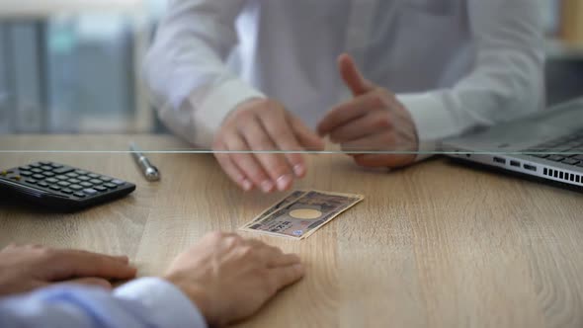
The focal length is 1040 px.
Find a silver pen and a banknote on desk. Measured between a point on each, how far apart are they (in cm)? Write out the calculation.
Silver pen: pixel (144, 164), depth ≈ 146.8 cm
Banknote on desk: pixel (301, 213), depth ≈ 131.7 cm
Gap in the image plane ≈ 22.8 cm
Depth gap = 146.8 - 131.7 = 15.1 cm
Distance = √(gap in the image plane² + depth gap²) = √(22.8² + 15.1²) = 27.3 cm
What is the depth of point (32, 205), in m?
1.329
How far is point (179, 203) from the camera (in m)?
1.356
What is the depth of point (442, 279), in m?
1.153
